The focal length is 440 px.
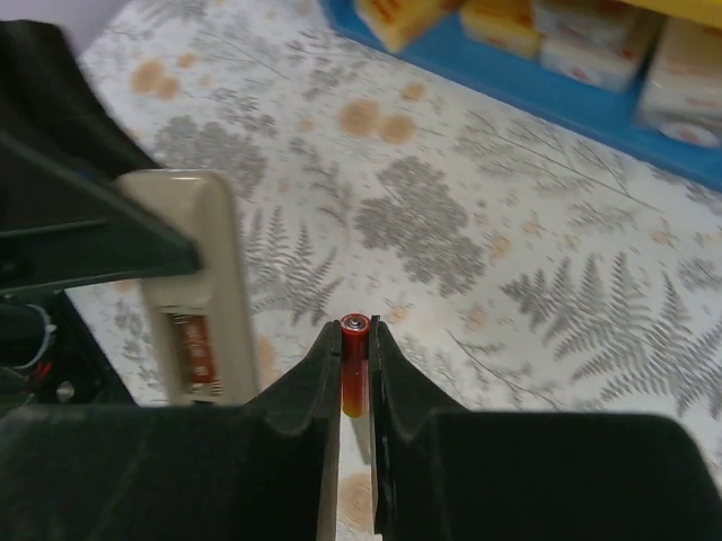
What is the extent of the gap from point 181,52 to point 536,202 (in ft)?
1.407

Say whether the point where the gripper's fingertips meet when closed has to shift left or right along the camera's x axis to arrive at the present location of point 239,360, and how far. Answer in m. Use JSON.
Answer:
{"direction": "left", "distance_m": 0.054}

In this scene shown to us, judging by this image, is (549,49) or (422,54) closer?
(549,49)

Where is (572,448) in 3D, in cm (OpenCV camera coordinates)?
(1.5, 1.3, 3.2)

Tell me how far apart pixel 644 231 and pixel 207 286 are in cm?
30.1

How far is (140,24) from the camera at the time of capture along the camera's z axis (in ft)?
1.772

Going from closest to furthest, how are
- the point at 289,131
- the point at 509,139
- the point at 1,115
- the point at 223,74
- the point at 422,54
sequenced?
the point at 1,115 → the point at 509,139 → the point at 422,54 → the point at 289,131 → the point at 223,74

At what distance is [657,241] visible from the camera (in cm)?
31.2

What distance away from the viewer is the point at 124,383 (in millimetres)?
419

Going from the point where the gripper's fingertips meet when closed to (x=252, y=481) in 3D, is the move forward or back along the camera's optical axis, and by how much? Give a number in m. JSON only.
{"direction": "back", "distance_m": 0.117}

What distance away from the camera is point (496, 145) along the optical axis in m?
0.365

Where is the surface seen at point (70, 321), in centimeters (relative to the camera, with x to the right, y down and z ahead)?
(-30.3, 4.8, 45.7)

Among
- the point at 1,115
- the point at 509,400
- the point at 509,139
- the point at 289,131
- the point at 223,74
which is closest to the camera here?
the point at 1,115

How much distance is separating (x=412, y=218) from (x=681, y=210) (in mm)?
195

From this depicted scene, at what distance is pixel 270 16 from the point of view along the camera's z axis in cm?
47.7

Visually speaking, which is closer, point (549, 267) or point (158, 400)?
point (549, 267)

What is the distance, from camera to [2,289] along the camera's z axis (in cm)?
16.9

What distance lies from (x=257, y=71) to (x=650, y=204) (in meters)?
0.386

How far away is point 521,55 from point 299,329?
0.291 m

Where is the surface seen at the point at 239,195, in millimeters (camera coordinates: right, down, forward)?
(-118, -78, 431)

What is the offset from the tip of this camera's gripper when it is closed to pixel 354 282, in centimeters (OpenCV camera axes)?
(-0.4, -1.3, 22.4)

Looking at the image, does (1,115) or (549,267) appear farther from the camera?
(549,267)

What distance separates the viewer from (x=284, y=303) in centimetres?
38.8

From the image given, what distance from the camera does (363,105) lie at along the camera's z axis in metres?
0.413

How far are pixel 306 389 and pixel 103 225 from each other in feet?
0.407

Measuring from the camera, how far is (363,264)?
375 millimetres

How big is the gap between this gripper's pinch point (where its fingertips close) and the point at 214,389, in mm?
94
